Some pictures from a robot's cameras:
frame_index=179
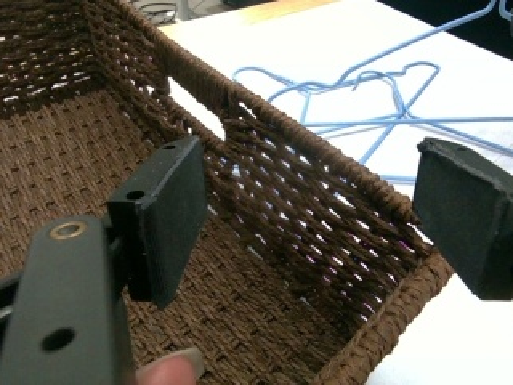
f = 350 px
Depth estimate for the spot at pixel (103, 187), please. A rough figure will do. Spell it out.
two hundred ninety millimetres
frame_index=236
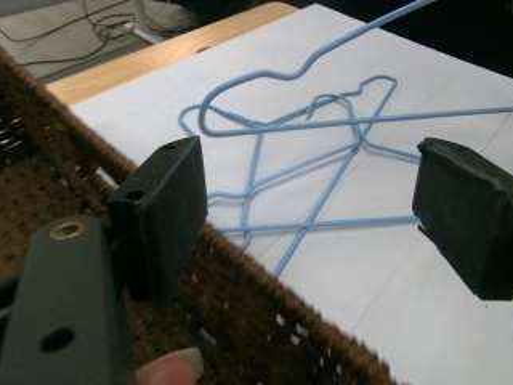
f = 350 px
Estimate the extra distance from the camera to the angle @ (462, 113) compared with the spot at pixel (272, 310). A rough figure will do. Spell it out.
two hundred sixty-four millimetres
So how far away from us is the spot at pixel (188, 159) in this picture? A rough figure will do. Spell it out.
one hundred one millimetres
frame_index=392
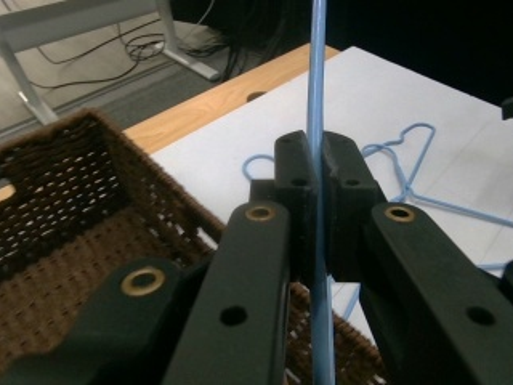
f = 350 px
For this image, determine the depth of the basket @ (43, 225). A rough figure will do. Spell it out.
three hundred seventy-one millimetres
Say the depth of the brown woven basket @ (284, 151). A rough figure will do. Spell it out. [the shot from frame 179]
one hundred ninety millimetres
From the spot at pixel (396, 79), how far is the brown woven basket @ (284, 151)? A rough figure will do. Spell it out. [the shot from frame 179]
three hundred forty millimetres
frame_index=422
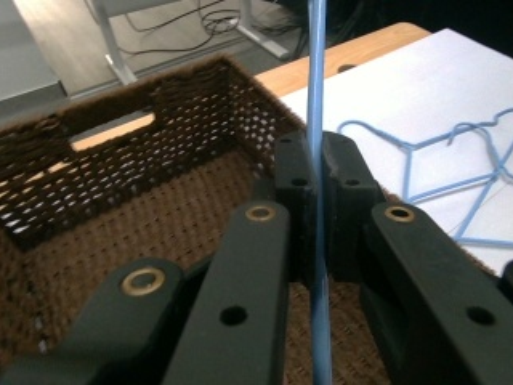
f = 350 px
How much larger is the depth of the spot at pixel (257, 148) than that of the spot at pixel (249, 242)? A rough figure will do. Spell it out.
three hundred eighteen millimetres
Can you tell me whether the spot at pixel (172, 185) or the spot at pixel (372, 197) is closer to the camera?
the spot at pixel (372, 197)
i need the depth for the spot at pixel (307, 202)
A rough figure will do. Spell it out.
eighty-seven millimetres
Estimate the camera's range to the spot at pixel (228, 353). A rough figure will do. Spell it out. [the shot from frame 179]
two hundred eight millimetres
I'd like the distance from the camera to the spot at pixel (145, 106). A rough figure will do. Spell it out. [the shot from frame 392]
one thousand six hundred ninety-five millimetres
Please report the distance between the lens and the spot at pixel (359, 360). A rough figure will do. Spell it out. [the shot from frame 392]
one hundred ninety-six millimetres
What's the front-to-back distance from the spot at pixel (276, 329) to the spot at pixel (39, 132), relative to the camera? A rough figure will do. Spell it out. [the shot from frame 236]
one hundred forty-seven millimetres
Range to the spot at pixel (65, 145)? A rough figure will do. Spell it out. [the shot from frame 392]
three hundred thirty-seven millimetres
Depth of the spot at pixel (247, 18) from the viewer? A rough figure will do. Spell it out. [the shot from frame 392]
one thousand eight hundred eighty-one millimetres
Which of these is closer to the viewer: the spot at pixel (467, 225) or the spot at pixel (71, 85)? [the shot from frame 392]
the spot at pixel (467, 225)
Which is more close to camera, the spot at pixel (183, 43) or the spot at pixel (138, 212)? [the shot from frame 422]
the spot at pixel (138, 212)
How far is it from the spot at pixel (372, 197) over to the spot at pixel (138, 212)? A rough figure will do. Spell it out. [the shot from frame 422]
three hundred twenty-nine millimetres
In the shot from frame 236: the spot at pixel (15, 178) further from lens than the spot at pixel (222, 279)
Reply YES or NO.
YES
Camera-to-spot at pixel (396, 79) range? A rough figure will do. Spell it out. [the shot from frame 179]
four hundred fifty-three millimetres
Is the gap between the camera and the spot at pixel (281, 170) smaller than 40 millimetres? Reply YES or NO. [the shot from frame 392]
NO
